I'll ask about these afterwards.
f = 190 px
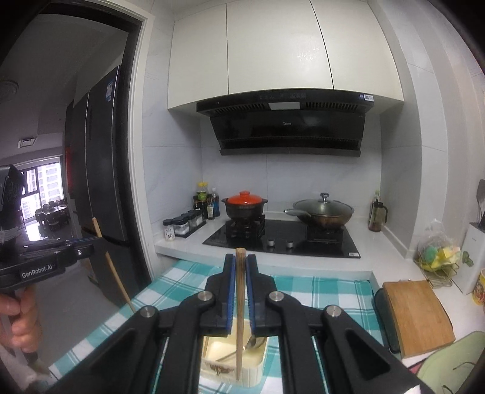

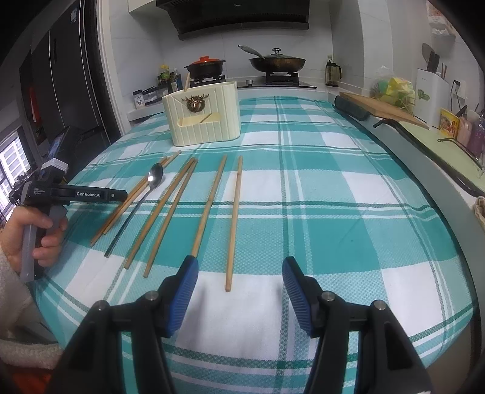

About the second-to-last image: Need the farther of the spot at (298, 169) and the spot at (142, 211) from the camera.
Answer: The spot at (298, 169)
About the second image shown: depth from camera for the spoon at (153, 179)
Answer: 28.0 cm
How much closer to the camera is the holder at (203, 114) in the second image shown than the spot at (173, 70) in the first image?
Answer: 47.5 cm
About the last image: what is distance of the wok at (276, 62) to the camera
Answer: 70.9 cm
